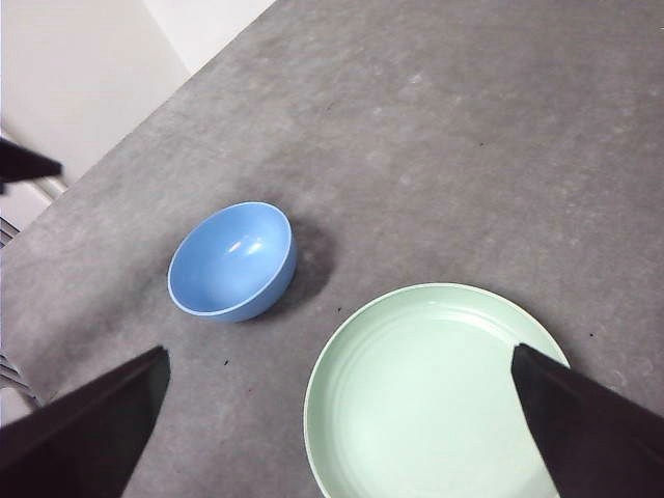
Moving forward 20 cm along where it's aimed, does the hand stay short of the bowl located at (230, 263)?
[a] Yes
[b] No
a

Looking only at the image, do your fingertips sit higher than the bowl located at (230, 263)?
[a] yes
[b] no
b

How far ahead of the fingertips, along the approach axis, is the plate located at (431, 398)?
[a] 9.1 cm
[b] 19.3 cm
b

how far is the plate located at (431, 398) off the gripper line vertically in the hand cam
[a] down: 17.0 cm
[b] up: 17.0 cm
a

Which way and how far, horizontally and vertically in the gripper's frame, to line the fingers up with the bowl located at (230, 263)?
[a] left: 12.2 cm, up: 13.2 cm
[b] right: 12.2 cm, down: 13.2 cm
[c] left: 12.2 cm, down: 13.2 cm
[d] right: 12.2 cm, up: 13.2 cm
c

